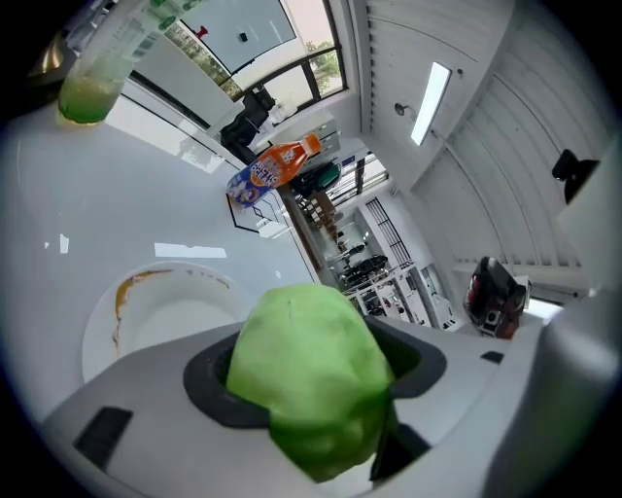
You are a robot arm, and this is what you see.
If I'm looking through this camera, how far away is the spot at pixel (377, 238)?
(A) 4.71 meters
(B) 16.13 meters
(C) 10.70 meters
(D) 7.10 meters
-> (A) 4.71 meters
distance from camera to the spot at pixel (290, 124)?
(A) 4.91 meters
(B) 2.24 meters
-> (B) 2.24 meters
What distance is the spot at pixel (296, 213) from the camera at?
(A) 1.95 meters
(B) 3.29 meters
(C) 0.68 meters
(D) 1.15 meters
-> (B) 3.29 meters
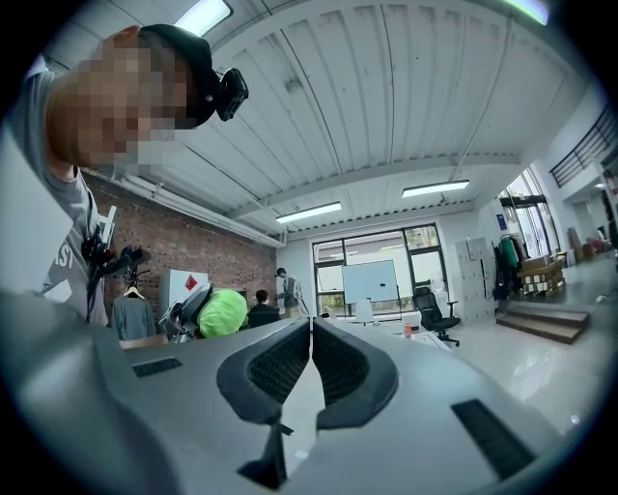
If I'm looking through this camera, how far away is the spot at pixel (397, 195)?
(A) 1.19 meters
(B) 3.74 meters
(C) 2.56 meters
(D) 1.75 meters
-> (C) 2.56 meters
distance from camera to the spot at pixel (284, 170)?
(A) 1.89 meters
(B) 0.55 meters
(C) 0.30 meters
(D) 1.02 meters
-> (A) 1.89 meters
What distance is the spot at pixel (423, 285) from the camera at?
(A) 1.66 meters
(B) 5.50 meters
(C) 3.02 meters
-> (C) 3.02 meters
